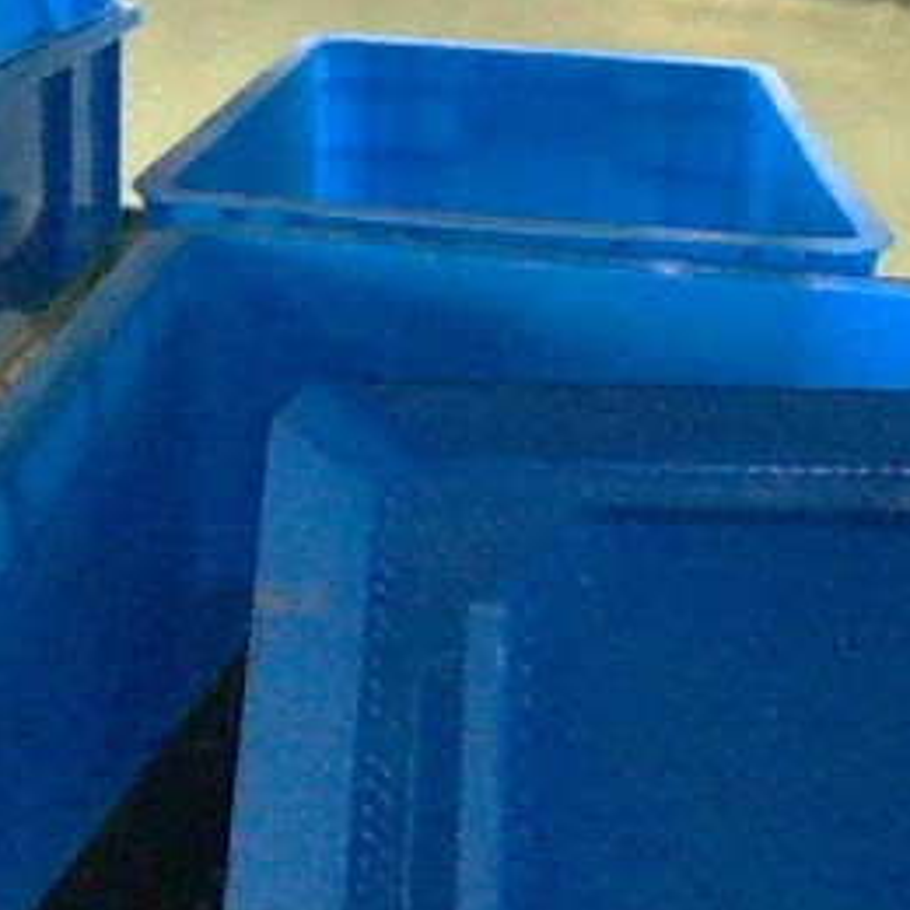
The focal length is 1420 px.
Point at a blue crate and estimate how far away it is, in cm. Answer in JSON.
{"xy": [624, 159], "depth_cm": 96.4}
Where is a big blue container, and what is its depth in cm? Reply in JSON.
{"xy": [719, 754], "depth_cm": 6.5}
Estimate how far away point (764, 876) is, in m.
0.063
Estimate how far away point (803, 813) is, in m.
0.064
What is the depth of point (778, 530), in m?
0.068
